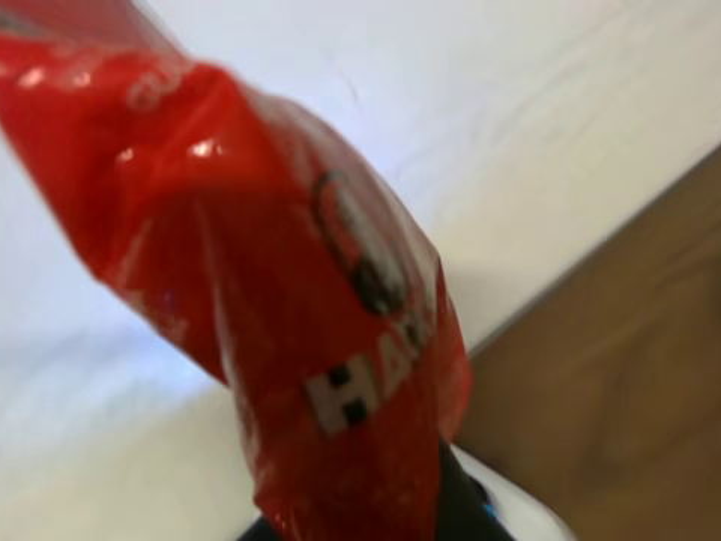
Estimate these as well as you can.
(1) How far does the camera sit from the surface at x=463, y=200? Give it in m. A rough figure will do.
Solution: It's 0.27 m away.
(2) Which would the camera see as farther away: the surface at x=592, y=516 or the surface at x=634, y=358?
Solution: The surface at x=634, y=358.
(3) depth of the surface at x=473, y=298
Give it in m. A rough figure will do.
Solution: The camera is 0.32 m from the surface at x=473, y=298.
(4) Please compute the straight-line distance between the surface at x=655, y=386 and the surface at x=592, y=516. Give it in m. A rough figure will do.
Solution: About 0.08 m, straight-line.
(5) What's the depth to the surface at x=655, y=386? Give it in m. A rough figure will do.
Solution: Maybe 0.28 m.
(6) In this picture, how far from the camera is the surface at x=615, y=289? Give it in m. A rough figure will do.
Solution: The depth is 0.33 m.
(7) Tell me the distance from the camera to the surface at x=684, y=292. Give it in m. A rough figure will do.
Solution: Depth: 0.31 m.
